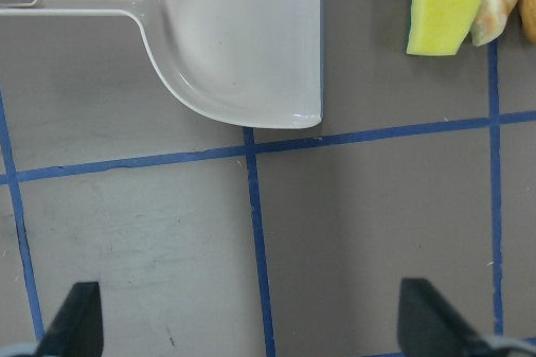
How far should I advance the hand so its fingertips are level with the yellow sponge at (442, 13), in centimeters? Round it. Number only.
31
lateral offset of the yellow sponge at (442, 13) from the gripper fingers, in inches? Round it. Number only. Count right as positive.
7
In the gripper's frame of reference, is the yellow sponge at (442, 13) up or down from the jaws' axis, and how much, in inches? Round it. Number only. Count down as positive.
-4
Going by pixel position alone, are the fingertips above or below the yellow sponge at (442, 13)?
below
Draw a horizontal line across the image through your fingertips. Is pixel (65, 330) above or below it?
below
